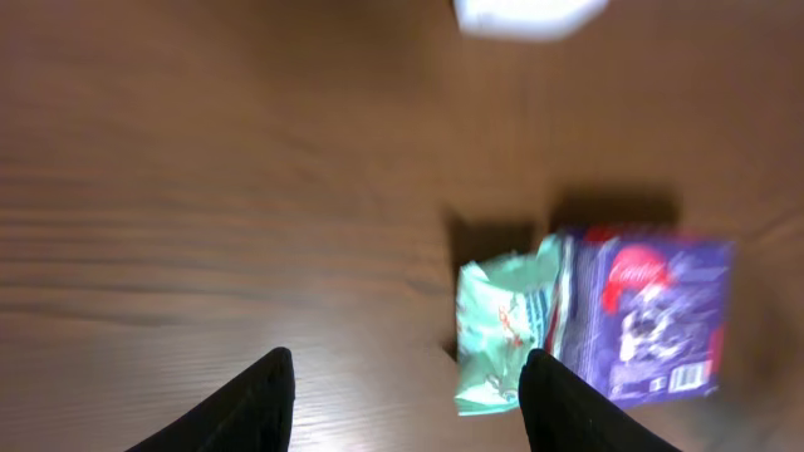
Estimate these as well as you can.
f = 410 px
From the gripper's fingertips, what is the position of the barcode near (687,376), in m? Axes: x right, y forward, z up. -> [0.202, 0.191, -0.073]
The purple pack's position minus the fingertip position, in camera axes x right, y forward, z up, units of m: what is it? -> [0.152, 0.168, -0.042]
